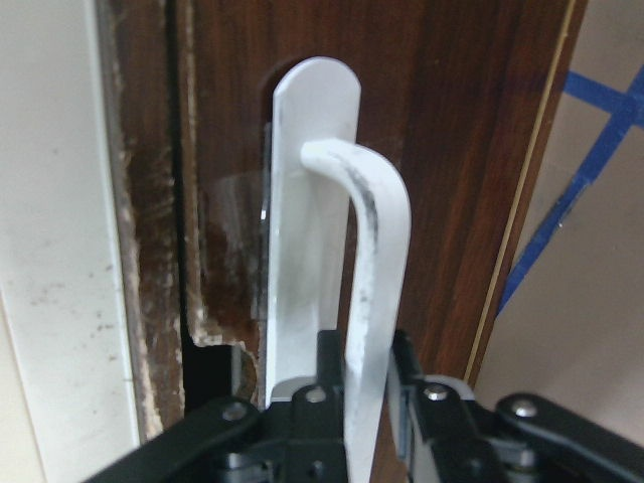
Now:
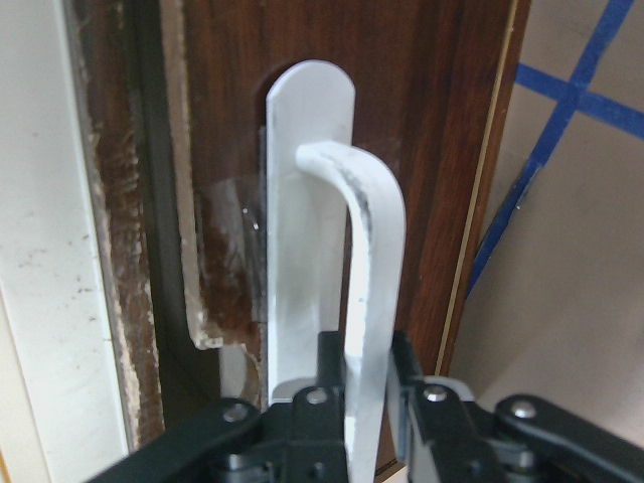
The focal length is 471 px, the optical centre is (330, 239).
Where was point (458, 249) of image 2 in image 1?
[493, 267]
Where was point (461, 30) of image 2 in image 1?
[517, 34]
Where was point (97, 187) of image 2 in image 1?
[126, 213]
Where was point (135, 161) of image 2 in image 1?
[171, 182]
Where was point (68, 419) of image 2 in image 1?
[82, 468]
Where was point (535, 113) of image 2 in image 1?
[586, 125]
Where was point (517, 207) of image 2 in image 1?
[559, 225]
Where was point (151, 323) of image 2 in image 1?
[179, 362]
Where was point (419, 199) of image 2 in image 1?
[460, 216]
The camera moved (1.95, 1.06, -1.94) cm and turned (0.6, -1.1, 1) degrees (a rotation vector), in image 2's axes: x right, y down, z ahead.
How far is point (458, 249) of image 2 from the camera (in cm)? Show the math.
Same point in image 1: (493, 267)
Lens distortion: small
Corrected for the turn = (493, 267) rotated by (-0.6, 1.1, -1) degrees = (504, 269)
Parallax in x = 504 - 458 = 46 px
Pixels from centre = 504 - 330 = 174 px
Depth = (focal length · move right - pixels from centre · move ahead) / parallax = (471 · 1.95 - 174 · (-1.94)) / 46 = (918.45 - (-337.56)) / 46 = 1256.01 / 46 = 27.3 cm
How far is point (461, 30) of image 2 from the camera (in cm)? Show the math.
Same point in image 1: (517, 34)
Lens distortion: small
Corrected for the turn = (517, 34) rotated by (-0.6, 1.1, -1) degrees = (523, 35)
Parallax in x = 523 - 461 = 62 px
Pixels from centre = 523 - 330 = 193 px
Depth = (focal length · move right - pixels from centre · move ahead) / parallax = (471 · 1.95 - 193 · (-1.94)) / 62 = (918.45 - (-374.42)) / 62 = 1292.87 / 62 = 20.9 cm
